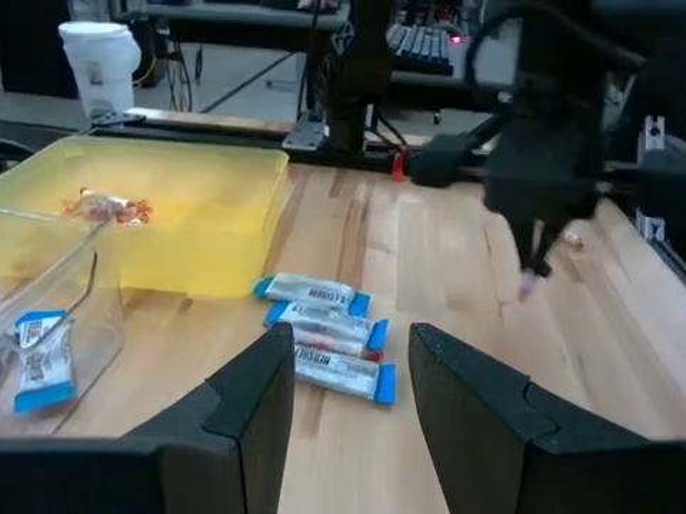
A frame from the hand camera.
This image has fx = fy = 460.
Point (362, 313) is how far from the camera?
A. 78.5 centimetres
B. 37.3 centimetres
B
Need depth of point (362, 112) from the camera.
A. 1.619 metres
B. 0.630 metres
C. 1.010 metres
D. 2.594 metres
B
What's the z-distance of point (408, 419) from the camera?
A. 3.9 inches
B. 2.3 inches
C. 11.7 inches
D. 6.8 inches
C
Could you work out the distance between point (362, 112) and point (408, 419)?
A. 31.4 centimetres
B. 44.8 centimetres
B
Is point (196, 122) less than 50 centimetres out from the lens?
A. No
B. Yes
A
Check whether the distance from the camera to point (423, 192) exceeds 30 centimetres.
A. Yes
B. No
A
